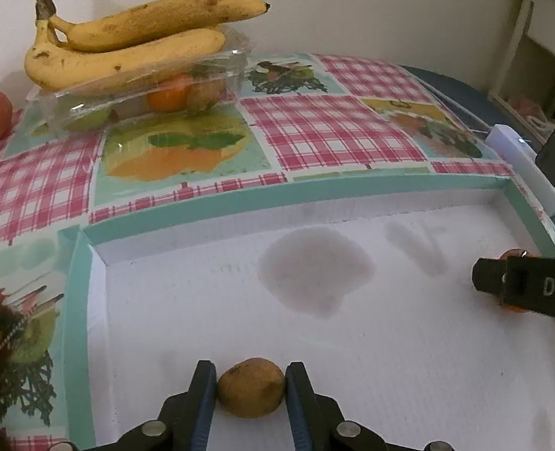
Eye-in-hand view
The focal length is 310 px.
(1) Checking: how far is the bananas near (120, 38) from my camera right now? No need to be exact.
Solution: Approx. 21 centimeters
(2) Depth comparison between the checked tablecloth near (343, 119) and the brown kiwi-like fruit near (251, 387): which is farther?
Solution: The checked tablecloth
(3) closest to cam between pixel (223, 255) and pixel (360, 215)?
Solution: Pixel (223, 255)
(4) Pixel (390, 250) — depth? No need to be exact.
Solution: Approx. 17 centimeters
(5) Is the separation between pixel (41, 75) and the camera under 11 centimeters?
Solution: No
(6) Let me know how far beyond pixel (78, 330) pixel (16, 230) sits along the viewing direction. No need to be exact.
Solution: Approx. 5 centimeters
(7) Give me the depth of pixel (485, 303). No need to be exact.
Solution: Approx. 16 centimeters
